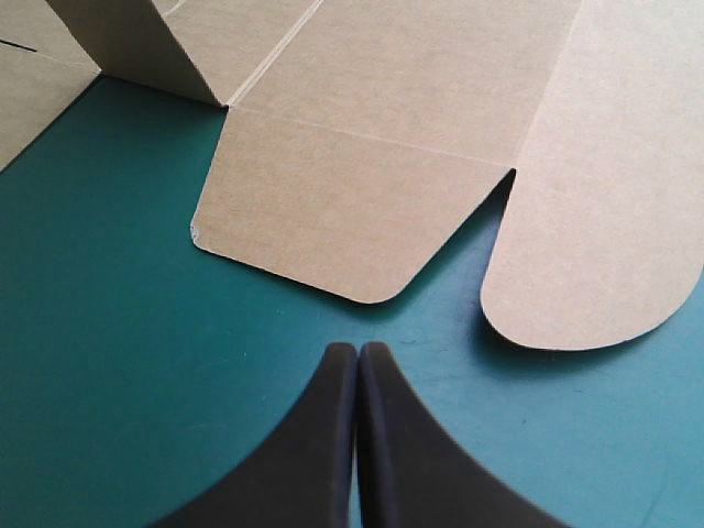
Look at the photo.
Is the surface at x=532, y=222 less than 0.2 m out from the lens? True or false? false
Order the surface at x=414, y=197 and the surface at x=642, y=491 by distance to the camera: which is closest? the surface at x=642, y=491
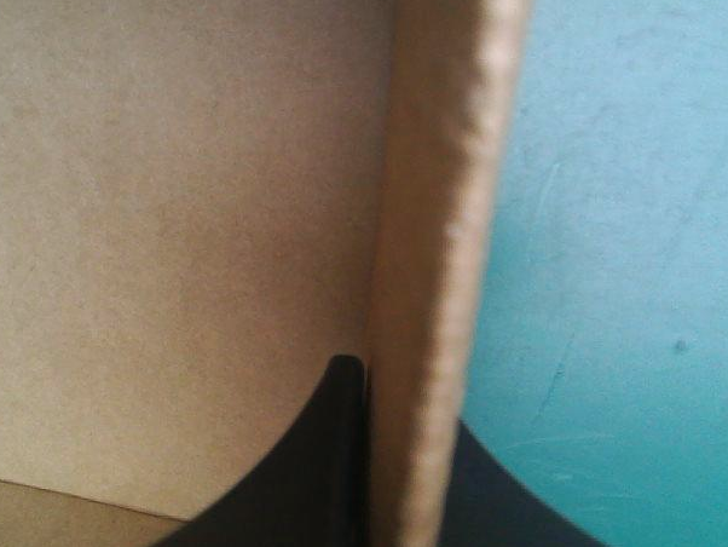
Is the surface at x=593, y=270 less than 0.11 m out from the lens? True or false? false
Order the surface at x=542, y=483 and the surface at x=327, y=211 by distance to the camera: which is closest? the surface at x=327, y=211
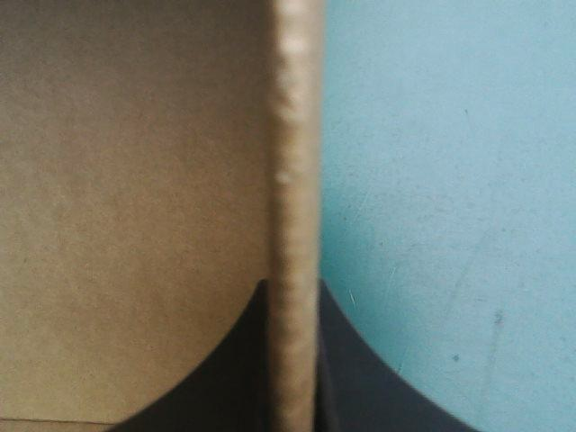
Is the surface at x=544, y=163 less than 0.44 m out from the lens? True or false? true
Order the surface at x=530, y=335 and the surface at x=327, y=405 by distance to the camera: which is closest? the surface at x=327, y=405
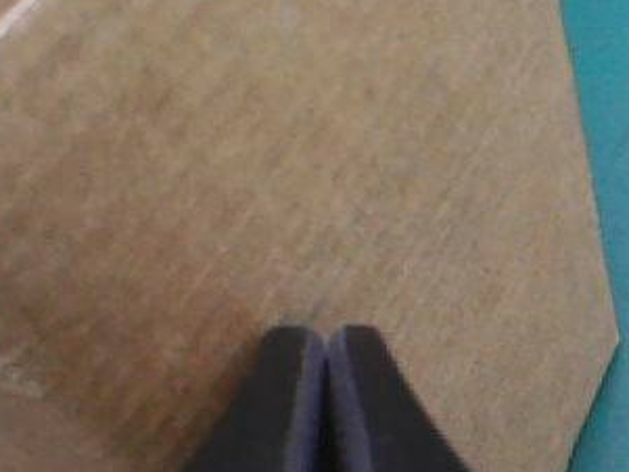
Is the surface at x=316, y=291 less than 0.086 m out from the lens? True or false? false
